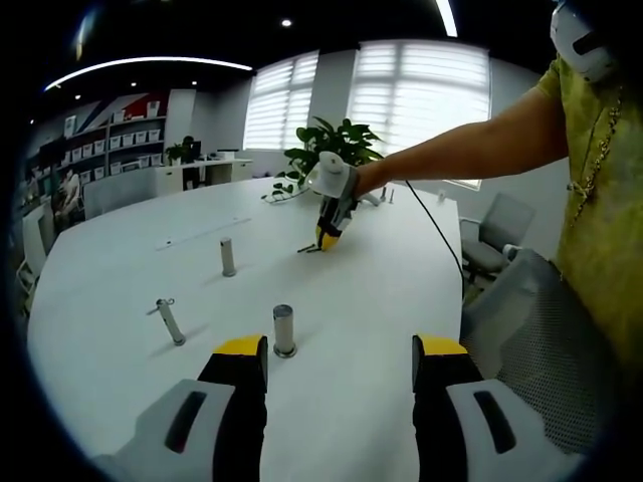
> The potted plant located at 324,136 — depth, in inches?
32.1
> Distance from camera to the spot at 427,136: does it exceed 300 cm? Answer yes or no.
no
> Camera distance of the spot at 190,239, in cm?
41.6
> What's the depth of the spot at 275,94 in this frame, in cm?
294.2
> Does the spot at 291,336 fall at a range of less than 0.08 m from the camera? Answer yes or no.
no
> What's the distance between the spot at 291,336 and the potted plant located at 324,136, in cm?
82.5
